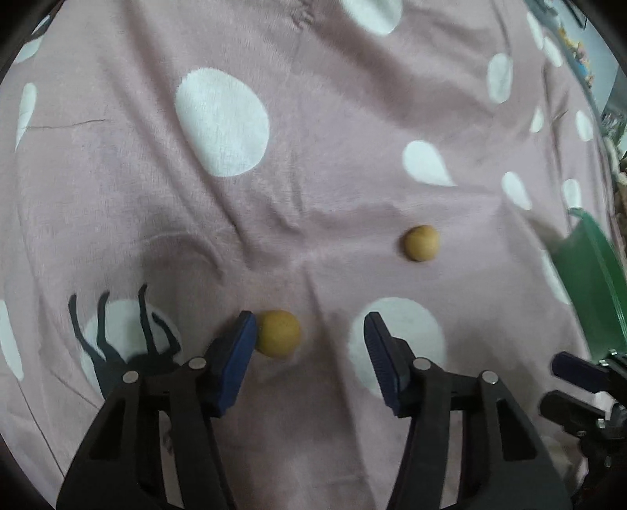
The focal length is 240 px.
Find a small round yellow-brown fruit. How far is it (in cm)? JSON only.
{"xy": [279, 328], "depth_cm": 12.1}
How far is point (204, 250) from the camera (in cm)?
11.6
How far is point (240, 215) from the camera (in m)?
0.134
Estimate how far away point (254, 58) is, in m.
0.121
